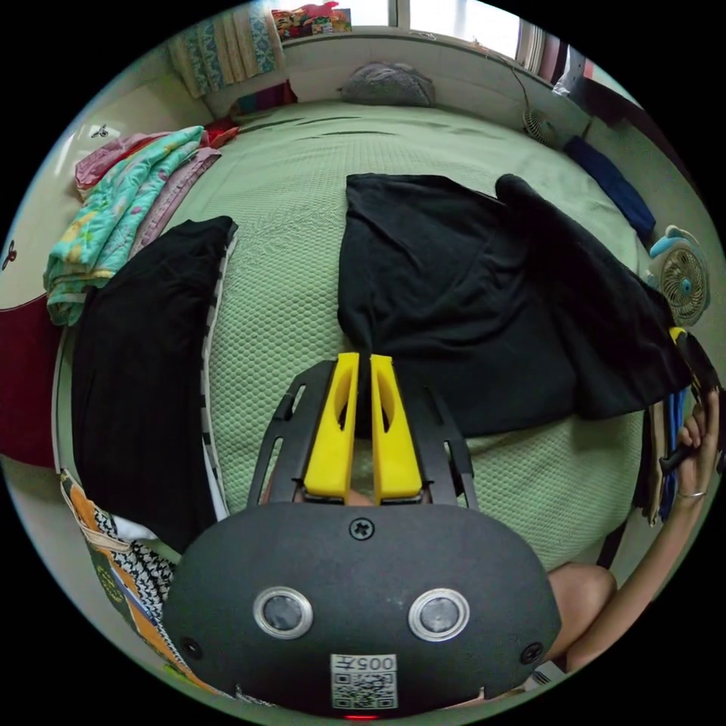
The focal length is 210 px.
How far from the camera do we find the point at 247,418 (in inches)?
8.26

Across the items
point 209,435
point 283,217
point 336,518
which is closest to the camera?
point 336,518

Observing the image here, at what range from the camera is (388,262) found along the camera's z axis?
0.25m

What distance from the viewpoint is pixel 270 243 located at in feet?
0.87

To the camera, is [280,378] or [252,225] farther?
[252,225]

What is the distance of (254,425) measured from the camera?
0.21 m

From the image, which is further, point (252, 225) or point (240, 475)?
point (252, 225)

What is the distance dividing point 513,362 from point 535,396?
0.05m

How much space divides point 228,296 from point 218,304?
0.056ft

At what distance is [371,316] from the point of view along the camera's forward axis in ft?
0.74

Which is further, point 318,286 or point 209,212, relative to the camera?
point 209,212

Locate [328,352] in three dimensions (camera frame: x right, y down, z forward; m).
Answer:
(-0.040, -0.018, 0.222)

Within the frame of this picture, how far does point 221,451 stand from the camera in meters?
0.20

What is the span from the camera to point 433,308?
23.0 cm

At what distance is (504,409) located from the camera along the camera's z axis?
0.20 m

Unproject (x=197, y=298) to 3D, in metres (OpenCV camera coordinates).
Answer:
(-0.182, -0.076, 0.178)

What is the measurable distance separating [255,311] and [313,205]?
20.9 centimetres

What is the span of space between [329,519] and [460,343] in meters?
0.23

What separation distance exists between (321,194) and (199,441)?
0.41m

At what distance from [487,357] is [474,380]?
3.1 cm

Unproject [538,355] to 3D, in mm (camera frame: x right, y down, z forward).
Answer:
(217, -17, 216)

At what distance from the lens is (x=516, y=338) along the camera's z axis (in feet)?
0.73

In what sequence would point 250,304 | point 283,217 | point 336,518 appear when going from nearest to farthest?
point 336,518, point 250,304, point 283,217
